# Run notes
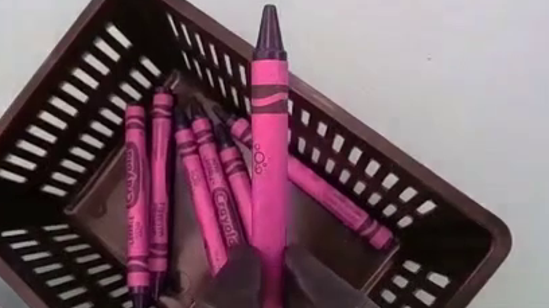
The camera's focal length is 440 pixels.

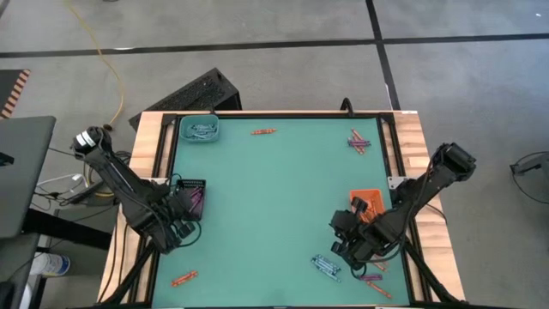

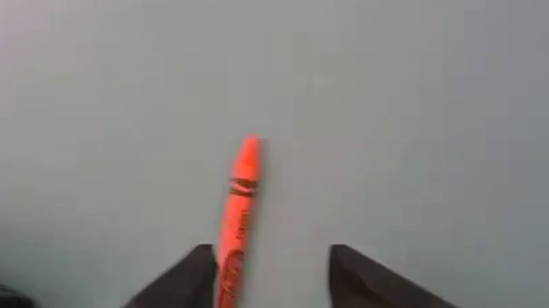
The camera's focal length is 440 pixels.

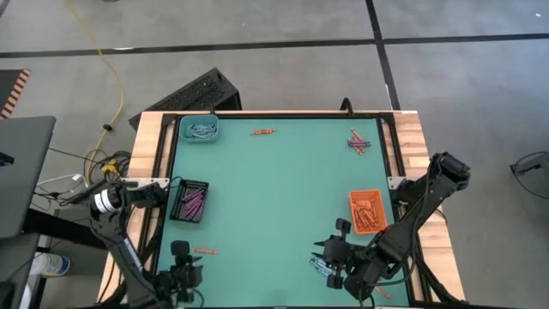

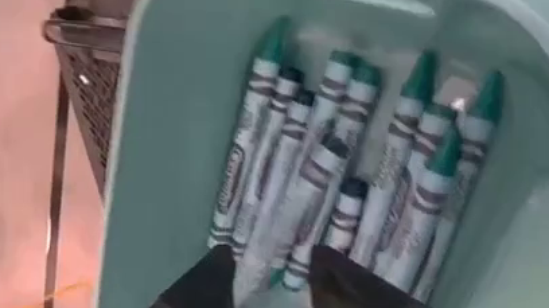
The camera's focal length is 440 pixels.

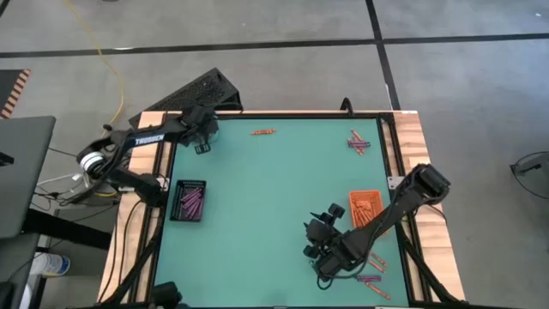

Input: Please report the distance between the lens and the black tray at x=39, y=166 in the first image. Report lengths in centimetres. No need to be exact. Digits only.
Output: 16
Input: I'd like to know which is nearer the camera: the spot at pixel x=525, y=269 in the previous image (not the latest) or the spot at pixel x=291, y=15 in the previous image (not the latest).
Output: spot at pixel x=525, y=269 in the previous image (not the latest)
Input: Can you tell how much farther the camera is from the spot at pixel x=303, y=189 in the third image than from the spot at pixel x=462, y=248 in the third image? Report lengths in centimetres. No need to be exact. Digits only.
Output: 2
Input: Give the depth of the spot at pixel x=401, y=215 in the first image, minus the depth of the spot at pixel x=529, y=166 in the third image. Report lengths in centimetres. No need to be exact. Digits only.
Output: 3
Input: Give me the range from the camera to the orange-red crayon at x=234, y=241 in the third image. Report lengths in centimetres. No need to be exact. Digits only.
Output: 15
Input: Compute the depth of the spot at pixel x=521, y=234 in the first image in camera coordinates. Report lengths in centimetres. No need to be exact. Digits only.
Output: 16
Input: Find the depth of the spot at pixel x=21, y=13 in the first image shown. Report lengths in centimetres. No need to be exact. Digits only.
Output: 19
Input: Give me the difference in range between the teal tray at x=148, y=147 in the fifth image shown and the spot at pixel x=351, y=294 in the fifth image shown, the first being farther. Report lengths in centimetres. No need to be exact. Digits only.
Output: 6
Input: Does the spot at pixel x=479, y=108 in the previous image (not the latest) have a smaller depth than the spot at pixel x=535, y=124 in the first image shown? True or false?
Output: True
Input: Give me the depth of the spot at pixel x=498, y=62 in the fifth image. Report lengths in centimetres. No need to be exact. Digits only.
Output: 11
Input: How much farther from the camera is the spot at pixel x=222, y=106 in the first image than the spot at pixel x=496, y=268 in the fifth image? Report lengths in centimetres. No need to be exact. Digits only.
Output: 6
